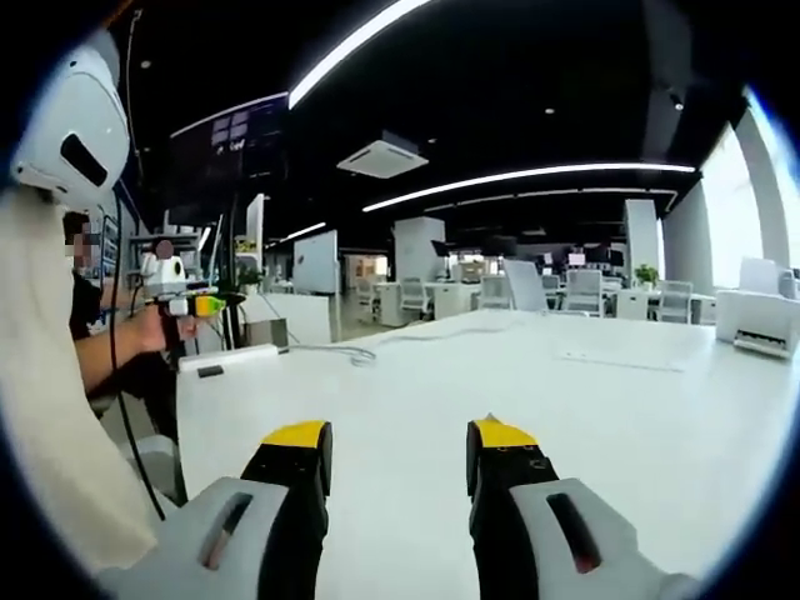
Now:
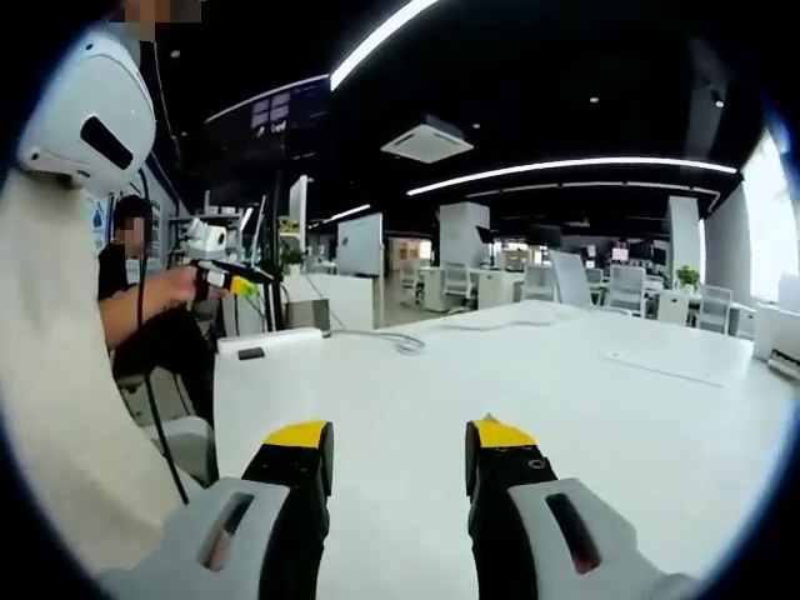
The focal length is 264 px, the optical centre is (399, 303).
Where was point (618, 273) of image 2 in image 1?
[574, 277]
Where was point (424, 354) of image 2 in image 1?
[377, 365]
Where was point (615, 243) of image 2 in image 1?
[571, 248]
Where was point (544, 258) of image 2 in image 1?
[499, 268]
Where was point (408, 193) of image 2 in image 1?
[363, 209]
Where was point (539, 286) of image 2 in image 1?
[496, 296]
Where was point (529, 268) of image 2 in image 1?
[485, 278]
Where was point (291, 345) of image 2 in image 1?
[249, 362]
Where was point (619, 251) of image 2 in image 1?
[575, 257]
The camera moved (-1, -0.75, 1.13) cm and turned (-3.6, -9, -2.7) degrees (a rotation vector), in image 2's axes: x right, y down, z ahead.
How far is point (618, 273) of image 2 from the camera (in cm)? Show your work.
Same point in image 1: (574, 277)
Lens distortion: too large to triangulate
Depth by eye: about 218.1 cm
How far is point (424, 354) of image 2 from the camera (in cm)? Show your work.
Same point in image 1: (377, 365)
Lens distortion: small
Without the rotation = (377, 365) rotated by (3.6, 9, 2.7) degrees = (416, 348)
Shift in x = 416 - 424 = -8 px, too small to triangulate
Depth by eye: about 45.5 cm
